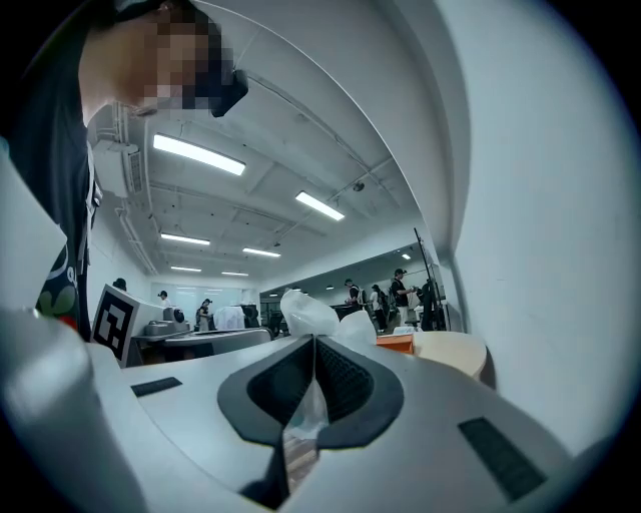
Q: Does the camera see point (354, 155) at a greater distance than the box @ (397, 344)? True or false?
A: true
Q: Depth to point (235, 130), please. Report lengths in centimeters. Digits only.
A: 147.7
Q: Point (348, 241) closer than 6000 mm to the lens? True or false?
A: true
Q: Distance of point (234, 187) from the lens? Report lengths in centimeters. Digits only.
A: 258.4
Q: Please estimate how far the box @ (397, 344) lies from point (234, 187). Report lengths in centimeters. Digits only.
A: 335.5
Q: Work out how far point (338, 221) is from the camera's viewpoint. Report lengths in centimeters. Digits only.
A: 421.4
